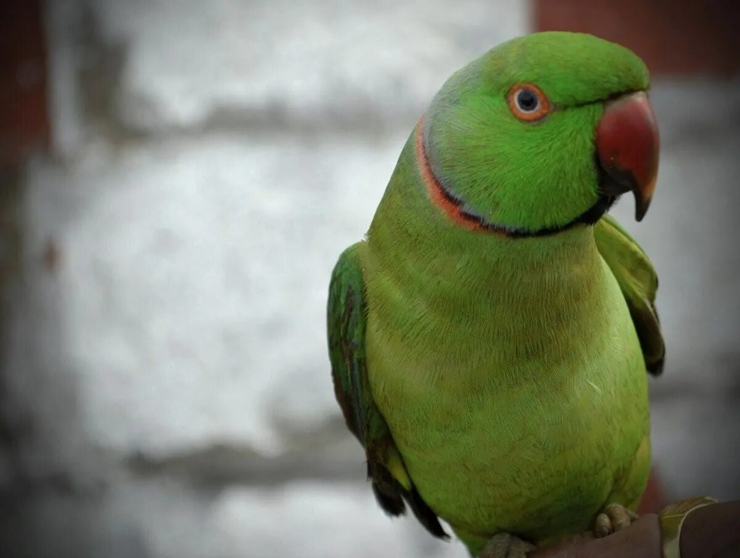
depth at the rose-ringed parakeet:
0.374 m.
